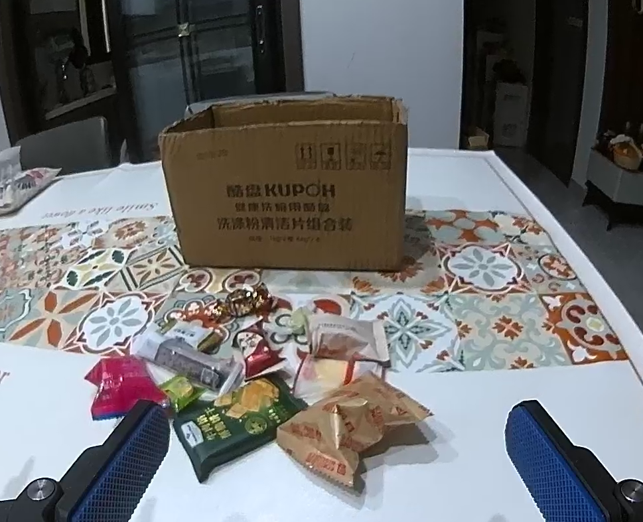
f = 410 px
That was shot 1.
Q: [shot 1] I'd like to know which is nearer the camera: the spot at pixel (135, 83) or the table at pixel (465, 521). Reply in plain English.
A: Going with the table at pixel (465, 521).
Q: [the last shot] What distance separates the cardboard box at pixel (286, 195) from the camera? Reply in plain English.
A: It's about 0.372 m away.
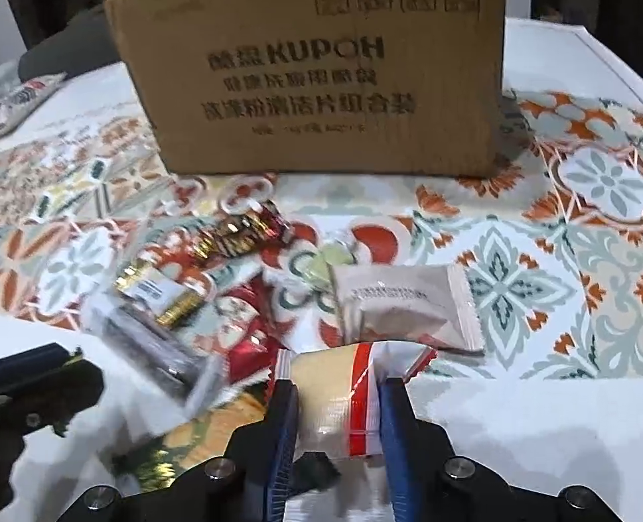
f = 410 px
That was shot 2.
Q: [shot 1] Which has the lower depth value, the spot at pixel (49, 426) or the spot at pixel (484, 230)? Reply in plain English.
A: The spot at pixel (49, 426) is the nearer one.
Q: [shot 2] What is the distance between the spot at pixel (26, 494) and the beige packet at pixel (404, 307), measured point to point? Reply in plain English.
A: 0.215 m or so.
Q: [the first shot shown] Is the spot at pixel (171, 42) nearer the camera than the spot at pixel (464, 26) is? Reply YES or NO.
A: NO.
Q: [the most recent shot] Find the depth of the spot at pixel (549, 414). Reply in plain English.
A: Maybe 0.140 m.
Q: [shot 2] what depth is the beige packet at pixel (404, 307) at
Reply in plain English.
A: It's 0.159 m away.
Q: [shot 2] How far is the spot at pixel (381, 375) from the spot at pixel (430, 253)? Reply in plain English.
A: Approximately 0.108 m.
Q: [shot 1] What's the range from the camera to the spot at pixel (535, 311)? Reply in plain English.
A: Approximately 0.336 m.
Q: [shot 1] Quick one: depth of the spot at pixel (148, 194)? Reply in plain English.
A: 0.667 m.
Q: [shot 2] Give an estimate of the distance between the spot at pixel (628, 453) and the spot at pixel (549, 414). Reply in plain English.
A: Close to 0.042 m.
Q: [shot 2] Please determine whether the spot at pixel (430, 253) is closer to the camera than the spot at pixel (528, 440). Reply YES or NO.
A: NO.
